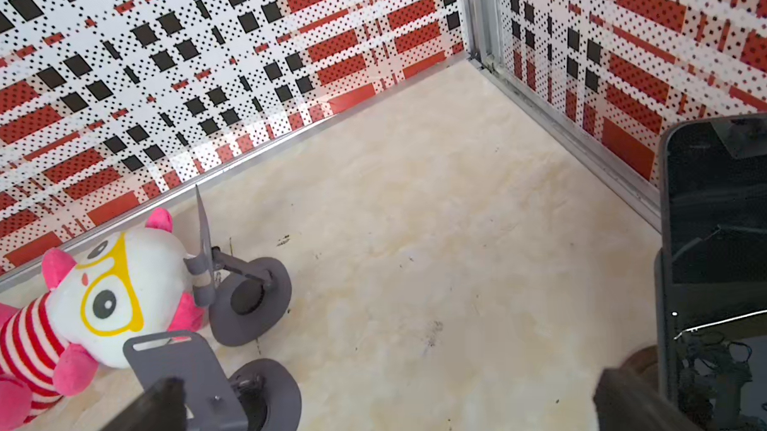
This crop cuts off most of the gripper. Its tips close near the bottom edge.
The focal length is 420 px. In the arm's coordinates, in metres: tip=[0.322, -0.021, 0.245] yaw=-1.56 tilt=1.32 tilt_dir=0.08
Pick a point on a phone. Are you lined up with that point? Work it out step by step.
Phone: at (756, 355)
Where the gripper would land if it went straight down: below the image
Offset right in the image ≈ 0.138 m
Offset up in the image ≈ 0.053 m
Image right, in the arm's axes = (cos(yaw), sin(yaw)) = (cos(-1.56), sin(-1.56)) = (0.011, -1.000)
Image up, in the arm's axes = (-sin(yaw), cos(yaw)) = (1.000, 0.011)
Move = offset right * image right + offset up * image up = 0.138 * (0.011, -1.000) + 0.053 * (1.000, 0.011) = (0.055, -0.137) m
Target = tip + move = (0.322, -0.021) + (0.055, -0.137) = (0.377, -0.158) m
Distance to move = sqrt(0.055^2 + (-0.137)^2) = 0.148 m
Lined up (within 0.02 m)? 0.148 >= 0.02, so no
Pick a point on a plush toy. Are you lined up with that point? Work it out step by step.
Plush toy: at (121, 295)
Where the gripper would land if it went straight down: below the image
Offset right in the image ≈ -0.275 m
Offset up in the image ≈ 0.164 m
Image right, in the arm's axes = (cos(yaw), sin(yaw)) = (cos(-1.56), sin(-1.56)) = (0.011, -1.000)
Image up, in the arm's axes = (-sin(yaw), cos(yaw)) = (1.000, 0.011)
Move = offset right * image right + offset up * image up = -0.275 * (0.011, -1.000) + 0.164 * (1.000, 0.011) = (0.161, 0.277) m
Target = tip + move = (0.322, -0.021) + (0.161, 0.277) = (0.483, 0.256) m
Distance to move = sqrt(0.161^2 + 0.277^2) = 0.320 m
Lined up (within 0.02 m)? 0.320 >= 0.02, so no
